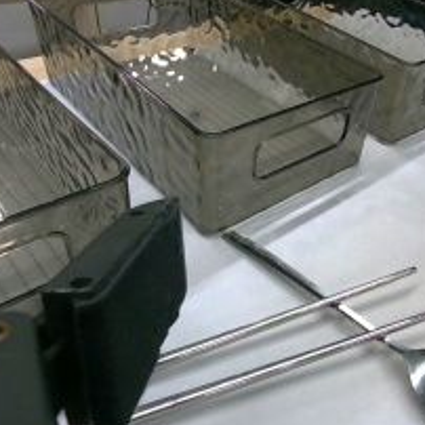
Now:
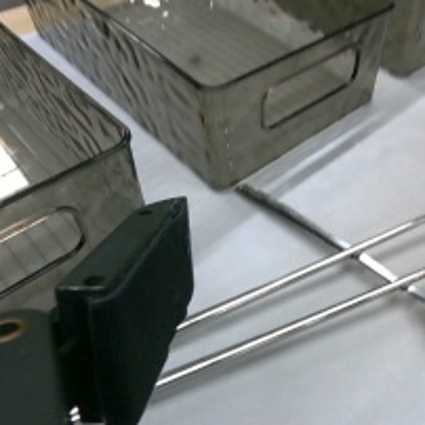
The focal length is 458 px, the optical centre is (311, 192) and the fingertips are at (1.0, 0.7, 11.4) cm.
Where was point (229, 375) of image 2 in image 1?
[201, 416]
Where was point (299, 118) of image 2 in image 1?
[289, 173]
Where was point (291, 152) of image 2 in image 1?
[279, 204]
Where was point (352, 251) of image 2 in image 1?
[332, 299]
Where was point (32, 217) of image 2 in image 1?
[22, 240]
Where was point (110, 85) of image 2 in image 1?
[113, 130]
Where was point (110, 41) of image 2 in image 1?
[118, 88]
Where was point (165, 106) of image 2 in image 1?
[163, 151]
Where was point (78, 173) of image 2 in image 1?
[74, 201]
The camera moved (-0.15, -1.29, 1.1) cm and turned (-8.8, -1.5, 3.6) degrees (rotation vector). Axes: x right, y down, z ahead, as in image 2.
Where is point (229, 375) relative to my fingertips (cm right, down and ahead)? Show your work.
Same point in image 1: (201, 416)
Lens distortion: small
Without the rotation = (201, 416) rotated by (8.8, 1.5, -3.6) degrees = (231, 339)
Disparity in y = 339 - 375 = -36 px
Pixels from centre = 339 - 192 = 147 px
Depth = (focal length × move down - pixels from centre × move ahead) / disparity = (458 × (-1.29) - 147 × 1.1) / (-36) = (-590.82 - 161.7) / (-36) = -752.52 / (-36) = 20.9 cm
Right of the camera = (x - centre x) × depth / focal length = (229 - 311) × 20.9 / 458 = -3.7 cm
Down from the camera = (y - centre y) × depth / focal length = (375 - 192) × 20.9 / 458 = 8.4 cm
From the fingertips = (right, down, depth) - fingertips = (-3.7, 8.4, 20.9) - (1.0, 0.7, 11.4) = (-4.7, 7.7, 9.5) cm
Between the fingers? no
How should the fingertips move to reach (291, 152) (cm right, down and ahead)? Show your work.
Same point in image 1: (279, 204)
Lens distortion: small
Without the rotation = (279, 204) rotated by (8.8, 1.5, -3.6) degrees = (289, 135)
Disparity in y = 135 - 152 = -17 px
Pixels from centre = 135 - 192 = -57 px
Depth = (focal length × move down - pixels from centre × move ahead) / disparity = (458 × (-1.29) - (-57) × 1.1) / (-17) = (-590.82 - (-62.7)) / (-17) = -528.12 / (-17) = 31.1 cm
Right of the camera = (x - centre x) × depth / focal length = (291 - 311) × 31.1 / 458 = -1.4 cm
Down from the camera = (y - centre y) × depth / focal length = (152 - 192) × 31.1 / 458 = -2.7 cm
From the fingertips = (right, down, depth) - fingertips = (-1.4, -2.7, 31.1) - (1.0, 0.7, 11.4) = (-2.4, -3.4, 19.7) cm
Between the fingers? no
